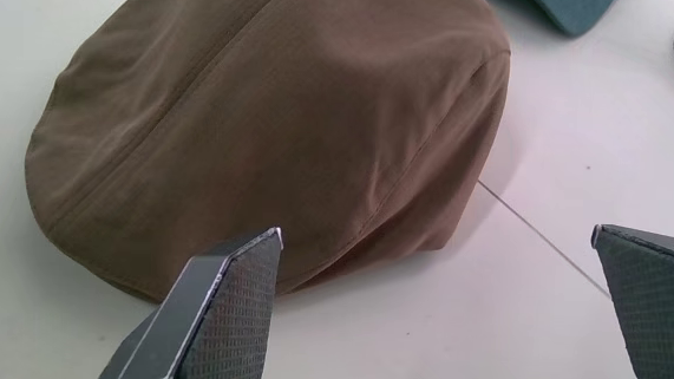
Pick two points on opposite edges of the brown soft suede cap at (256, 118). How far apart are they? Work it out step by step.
Physical size ≈ 22.2 cm
Endpoints: (43, 118), (499, 118)
Size in pixels = 499 - 43 = 456 px
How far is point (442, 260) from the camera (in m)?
0.255
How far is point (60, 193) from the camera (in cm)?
19.4
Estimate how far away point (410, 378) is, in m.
0.215
